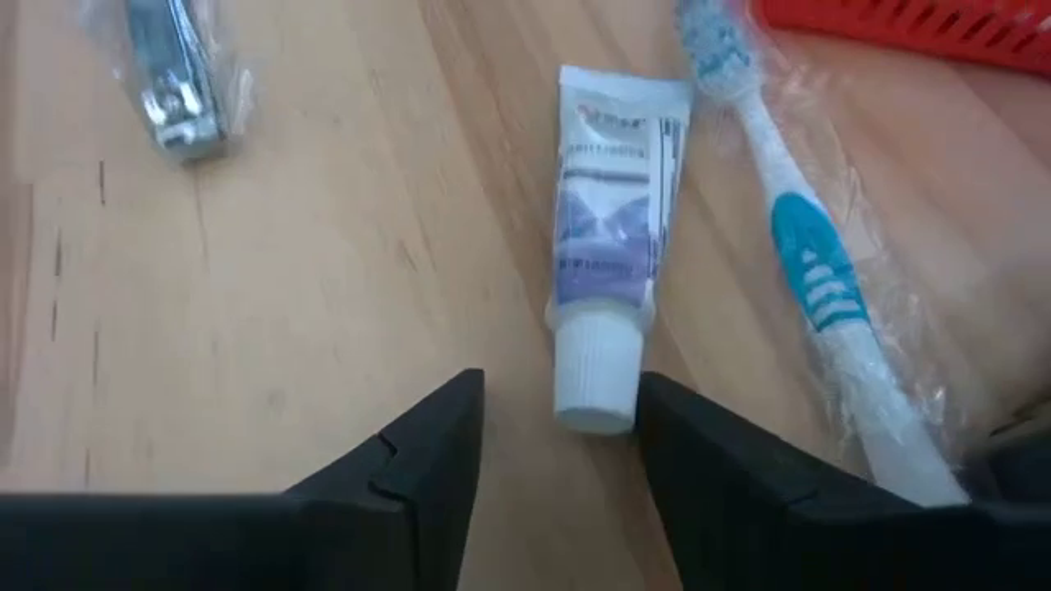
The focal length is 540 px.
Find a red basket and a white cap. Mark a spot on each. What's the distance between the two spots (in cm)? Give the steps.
Red basket: at (994, 32), depth: about 14.4 cm
White cap: at (600, 339), depth: about 9.7 cm
Gap in the image plane: about 13.9 cm
Depth gap = 14.4 - 9.7 = 4.7 cm
Total distance = sqrt(gap in the image plane^2 + depth gap^2) = sqrt(13.9^2 + 4.7^2) = 14.7 cm
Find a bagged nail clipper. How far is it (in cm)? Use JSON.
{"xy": [161, 38], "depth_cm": 14.3}
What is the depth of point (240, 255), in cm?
12.5
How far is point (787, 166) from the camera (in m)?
0.130
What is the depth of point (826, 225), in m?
0.117
